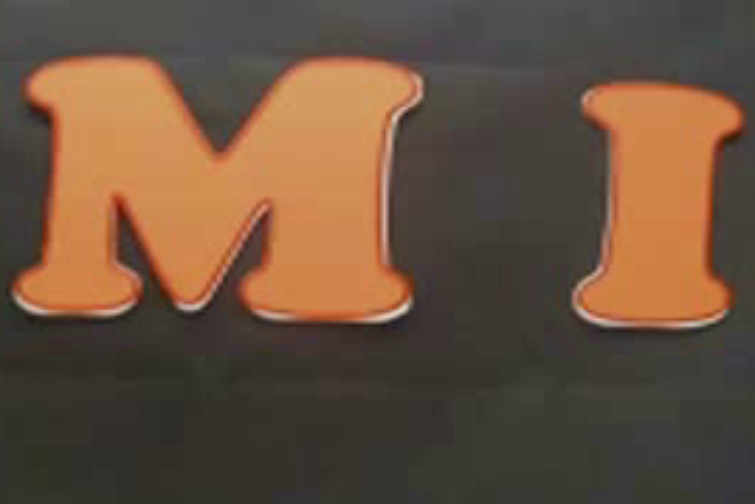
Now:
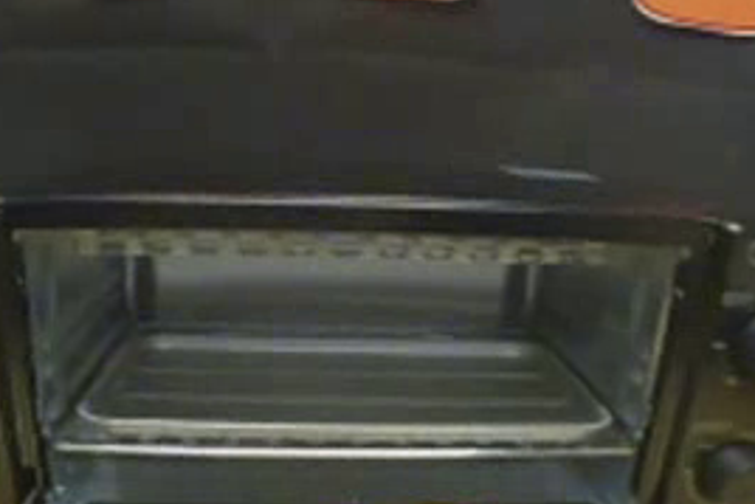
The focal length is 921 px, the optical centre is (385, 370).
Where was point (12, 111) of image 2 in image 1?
out of view
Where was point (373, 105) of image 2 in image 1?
[304, 425]
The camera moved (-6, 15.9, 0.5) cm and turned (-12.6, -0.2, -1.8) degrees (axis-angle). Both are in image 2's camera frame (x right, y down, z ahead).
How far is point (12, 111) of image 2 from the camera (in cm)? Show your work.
Match in image 1: out of view, so can't triangulate
Depth ≈ 83.3 cm
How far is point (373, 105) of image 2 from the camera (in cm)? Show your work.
Match in image 1: (304, 425)
Lens distortion: too large to triangulate
Depth ≈ 84.7 cm
